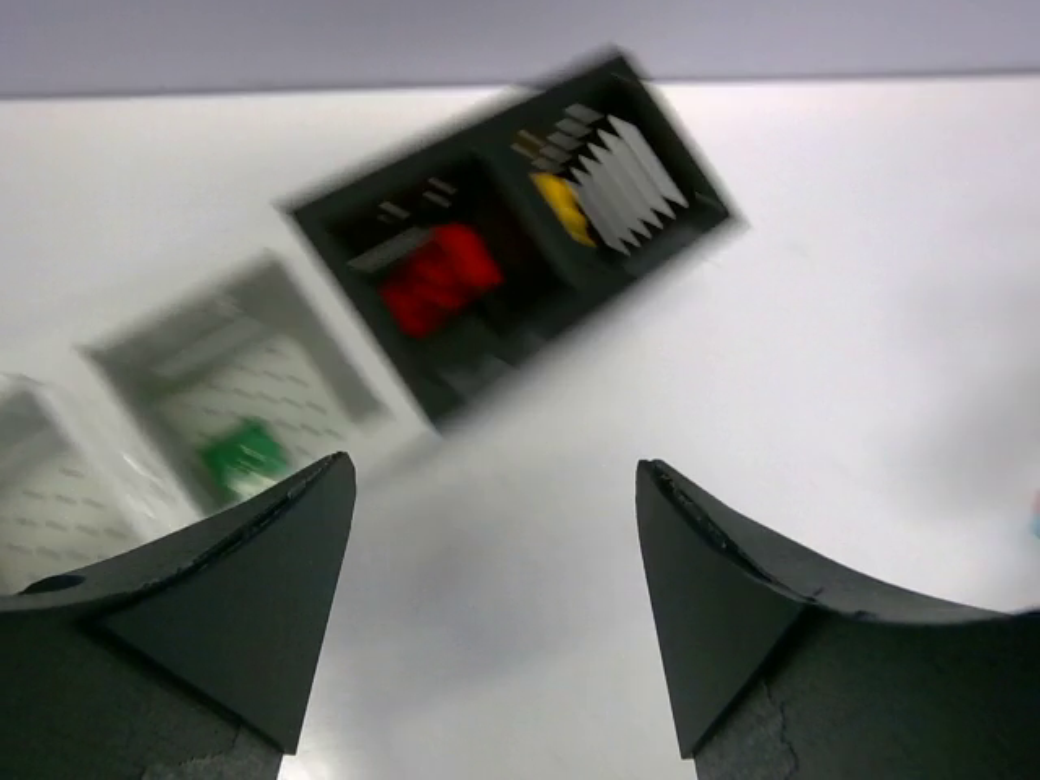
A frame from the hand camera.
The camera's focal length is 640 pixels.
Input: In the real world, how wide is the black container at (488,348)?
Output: roughly 3.9 inches
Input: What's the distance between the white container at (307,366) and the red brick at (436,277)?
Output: It's about 3.4 inches.
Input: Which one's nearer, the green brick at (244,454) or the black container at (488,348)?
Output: The black container is closer to the camera.
